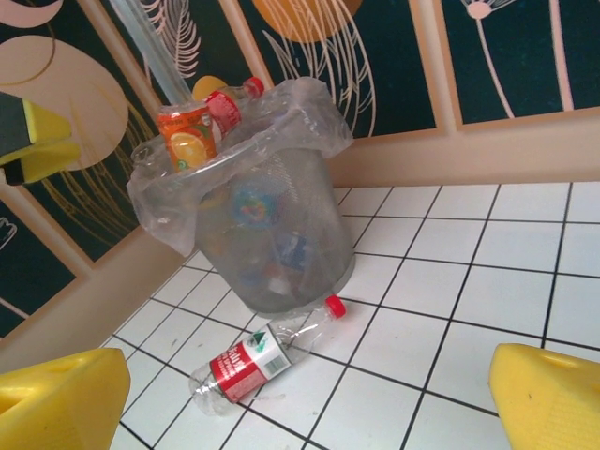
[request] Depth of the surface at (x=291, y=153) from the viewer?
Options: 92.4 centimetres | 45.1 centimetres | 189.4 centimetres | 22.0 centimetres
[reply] 45.1 centimetres
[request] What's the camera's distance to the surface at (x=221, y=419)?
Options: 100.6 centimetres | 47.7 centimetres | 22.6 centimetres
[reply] 47.7 centimetres
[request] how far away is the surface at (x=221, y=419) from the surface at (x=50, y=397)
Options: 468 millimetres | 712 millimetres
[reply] 468 millimetres
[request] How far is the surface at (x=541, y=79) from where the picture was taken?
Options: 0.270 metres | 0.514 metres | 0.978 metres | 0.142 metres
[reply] 0.514 metres
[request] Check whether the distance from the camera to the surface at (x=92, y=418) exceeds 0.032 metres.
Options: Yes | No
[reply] Yes
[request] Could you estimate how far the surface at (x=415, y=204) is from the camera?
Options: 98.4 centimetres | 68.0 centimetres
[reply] 68.0 centimetres
